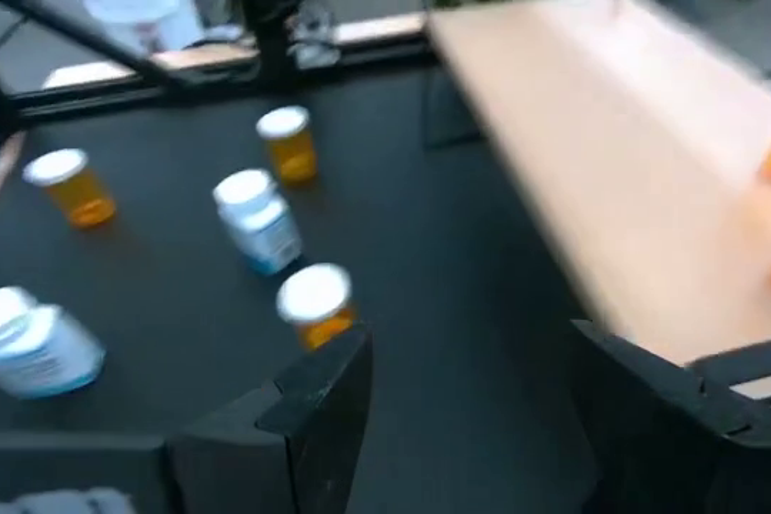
(1) In the camera's view, should the gripper head left or right to get from the white cap at pixel <314, 293> to the white bottle at pixel <32, 350>?
Solution: left
(2) Suppose the left side of the image were blacked out. Would the white bottle at pixel <32, 350> be hidden?
Solution: yes
